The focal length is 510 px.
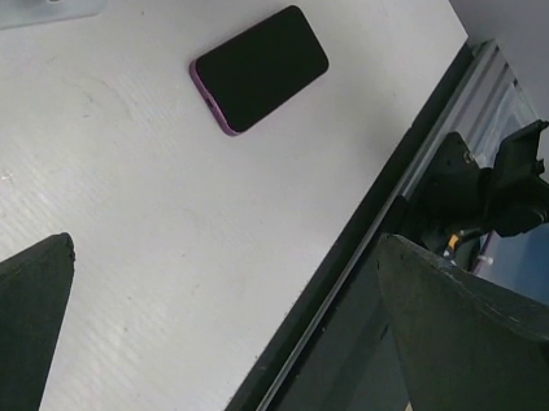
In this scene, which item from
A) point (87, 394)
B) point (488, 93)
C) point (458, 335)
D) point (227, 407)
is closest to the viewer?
point (458, 335)

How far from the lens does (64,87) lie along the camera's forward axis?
32.7cm

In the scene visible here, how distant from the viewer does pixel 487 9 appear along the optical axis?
2.349 feet

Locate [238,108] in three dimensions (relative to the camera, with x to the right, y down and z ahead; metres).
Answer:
(-0.030, -0.080, 0.415)

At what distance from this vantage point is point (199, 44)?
0.405 meters

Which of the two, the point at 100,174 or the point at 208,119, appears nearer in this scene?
the point at 100,174

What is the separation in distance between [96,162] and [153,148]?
46mm

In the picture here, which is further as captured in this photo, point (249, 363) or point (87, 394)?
point (249, 363)

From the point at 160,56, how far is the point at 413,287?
0.312 meters

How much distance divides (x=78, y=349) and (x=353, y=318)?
0.836 ft

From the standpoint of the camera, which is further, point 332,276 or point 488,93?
point 488,93

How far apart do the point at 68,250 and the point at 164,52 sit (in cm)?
27.5

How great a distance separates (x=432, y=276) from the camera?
0.113 metres

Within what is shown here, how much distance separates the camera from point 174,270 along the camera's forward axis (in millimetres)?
366

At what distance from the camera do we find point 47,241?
0.130m

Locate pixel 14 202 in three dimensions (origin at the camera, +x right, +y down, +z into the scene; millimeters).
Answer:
(-159, -1, 298)

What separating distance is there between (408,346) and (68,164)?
0.867ft

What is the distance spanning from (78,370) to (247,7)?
12.78 inches

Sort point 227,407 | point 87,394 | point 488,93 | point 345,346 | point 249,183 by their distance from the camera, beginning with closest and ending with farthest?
point 87,394 < point 227,407 < point 249,183 < point 345,346 < point 488,93

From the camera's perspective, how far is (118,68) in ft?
1.167

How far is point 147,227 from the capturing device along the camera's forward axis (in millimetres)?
355

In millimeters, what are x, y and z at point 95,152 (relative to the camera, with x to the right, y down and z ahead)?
(-122, -36, 336)

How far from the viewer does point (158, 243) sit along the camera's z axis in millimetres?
360
